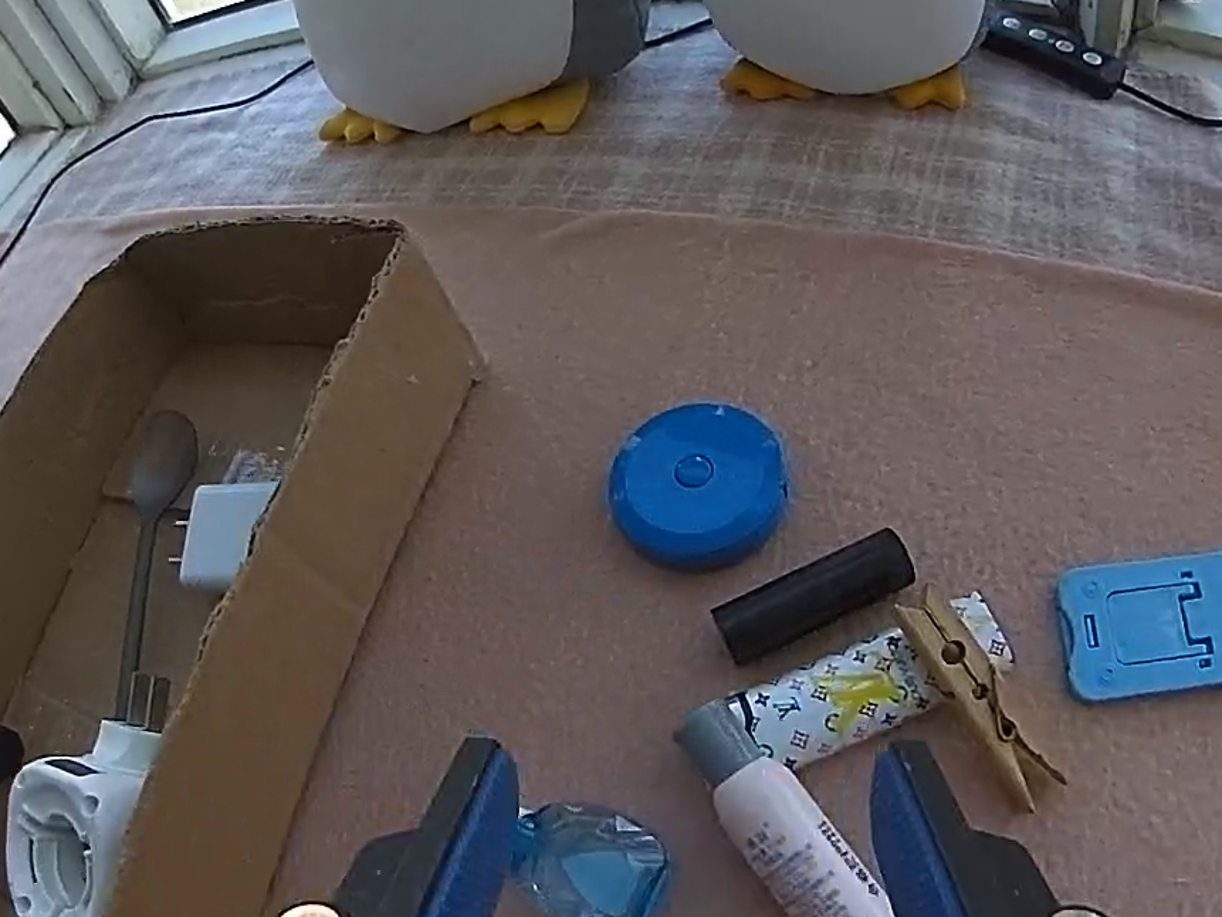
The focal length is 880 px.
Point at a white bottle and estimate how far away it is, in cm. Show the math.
Position in the image: (802, 852)
Edge pixels: (751, 867), (822, 812)
Size in pixels = sqrt((822 - 751)^2 + (867 - 812)^2) = 90 px
True size: about 2.0 cm
Depth = focal length * true size / size in pixels = 880 * 2.0 / 90 = 19.6 cm
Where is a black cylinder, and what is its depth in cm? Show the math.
Position in the image: (811, 594)
Edge pixels: (721, 641), (908, 553)
Size in pixels = sqrt((908 - 721)^2 + (641 - 553)^2) = 207 px
True size: about 5.2 cm
Depth = focal length * true size / size in pixels = 880 * 5.2 / 207 = 22.1 cm
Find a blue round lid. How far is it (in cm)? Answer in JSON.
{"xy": [700, 483], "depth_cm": 24.0}
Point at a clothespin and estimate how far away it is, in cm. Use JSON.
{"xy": [980, 696], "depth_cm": 19.5}
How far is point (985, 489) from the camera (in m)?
0.238
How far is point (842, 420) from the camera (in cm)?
25.7
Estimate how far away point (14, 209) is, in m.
0.490
